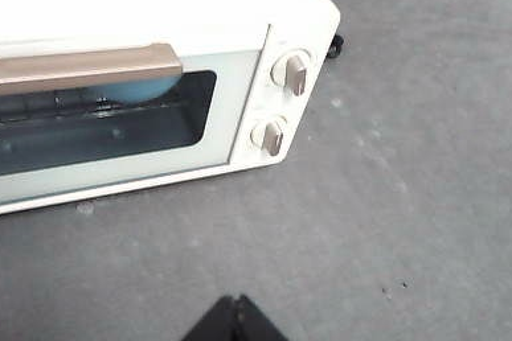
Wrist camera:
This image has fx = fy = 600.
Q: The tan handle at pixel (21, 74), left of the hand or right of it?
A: Left
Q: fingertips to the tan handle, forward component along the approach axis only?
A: 10.2 inches
